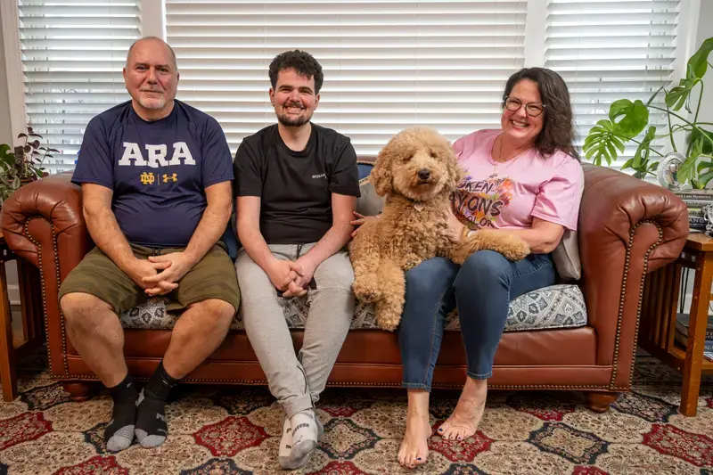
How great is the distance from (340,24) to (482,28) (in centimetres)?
73

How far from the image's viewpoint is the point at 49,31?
2.78 metres

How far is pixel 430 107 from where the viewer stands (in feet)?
9.12

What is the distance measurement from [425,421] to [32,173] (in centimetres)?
205

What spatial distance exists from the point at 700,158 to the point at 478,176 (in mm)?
1570

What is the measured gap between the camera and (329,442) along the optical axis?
5.32 feet

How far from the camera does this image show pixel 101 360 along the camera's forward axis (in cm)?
163

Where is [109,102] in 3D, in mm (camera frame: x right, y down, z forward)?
(-1346, -732, 2844)

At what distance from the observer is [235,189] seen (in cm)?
191

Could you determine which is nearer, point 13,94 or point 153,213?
point 153,213

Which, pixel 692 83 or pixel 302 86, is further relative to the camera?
pixel 692 83

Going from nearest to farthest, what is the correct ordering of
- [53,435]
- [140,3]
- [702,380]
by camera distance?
[53,435] → [702,380] → [140,3]

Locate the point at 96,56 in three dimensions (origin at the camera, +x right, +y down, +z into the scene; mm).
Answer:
(-1385, -964, 2785)

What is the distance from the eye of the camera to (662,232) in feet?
5.63

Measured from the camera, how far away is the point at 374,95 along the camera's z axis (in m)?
2.78

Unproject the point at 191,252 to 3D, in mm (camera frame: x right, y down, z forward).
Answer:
(-559, 51, 1766)

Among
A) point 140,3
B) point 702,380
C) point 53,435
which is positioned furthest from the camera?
point 140,3

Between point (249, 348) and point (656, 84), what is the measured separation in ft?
7.99

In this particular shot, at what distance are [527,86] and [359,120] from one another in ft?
3.78

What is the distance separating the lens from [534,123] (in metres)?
1.81

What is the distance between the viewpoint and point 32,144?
238 cm

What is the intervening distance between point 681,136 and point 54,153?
3372 millimetres

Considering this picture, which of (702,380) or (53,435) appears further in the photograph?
(702,380)
